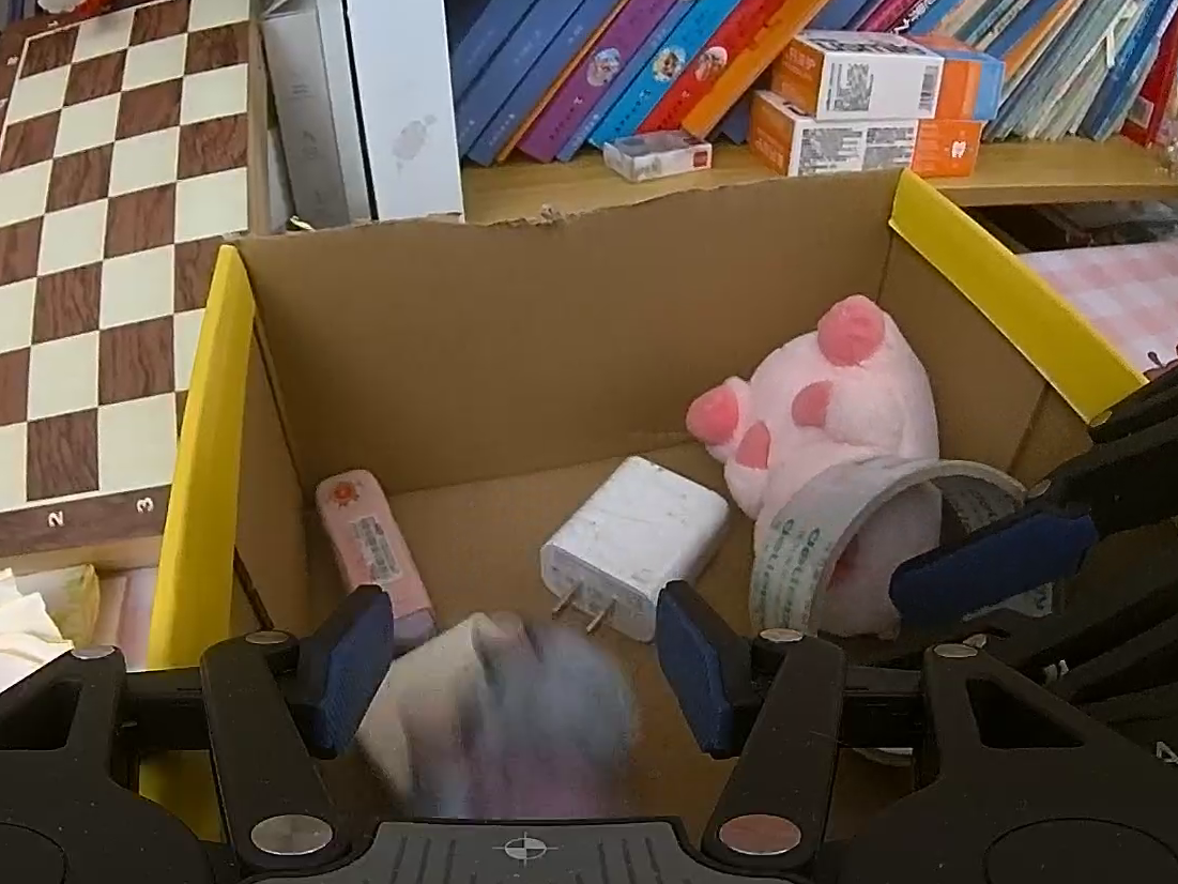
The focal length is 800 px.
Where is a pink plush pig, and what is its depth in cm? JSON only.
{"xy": [844, 391], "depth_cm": 23.3}
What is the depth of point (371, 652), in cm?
12.2
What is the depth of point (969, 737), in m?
0.069
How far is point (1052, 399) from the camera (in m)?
0.199
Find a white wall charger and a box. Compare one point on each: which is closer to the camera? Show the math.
White wall charger: at (647, 527), depth: about 25.3 cm
Box: at (861, 77), depth: about 38.5 cm
Depths: 25.3 < 38.5
Closer to the camera: white wall charger
